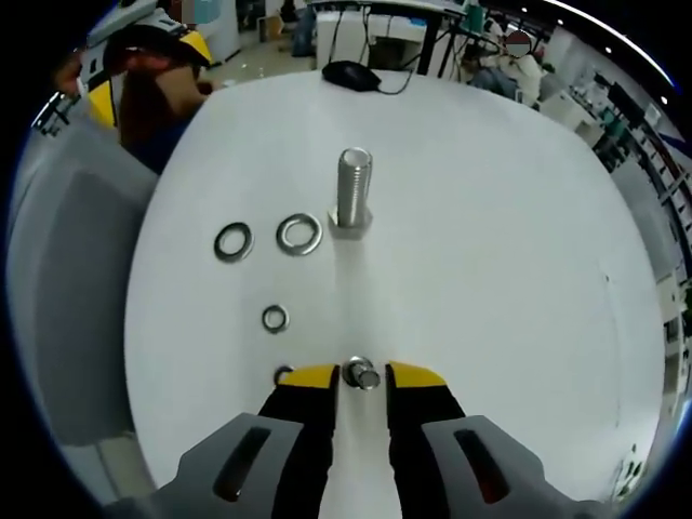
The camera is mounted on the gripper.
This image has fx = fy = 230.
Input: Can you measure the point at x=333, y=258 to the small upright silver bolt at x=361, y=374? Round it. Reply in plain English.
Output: Estimated: 0.08 metres.
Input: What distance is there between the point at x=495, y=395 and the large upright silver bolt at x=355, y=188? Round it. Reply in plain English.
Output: Straight line: 0.18 metres.
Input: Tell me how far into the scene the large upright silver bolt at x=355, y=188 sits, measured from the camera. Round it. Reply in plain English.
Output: 0.13 metres from the camera.
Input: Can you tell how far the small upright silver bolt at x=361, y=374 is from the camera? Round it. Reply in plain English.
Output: About 0.12 metres.
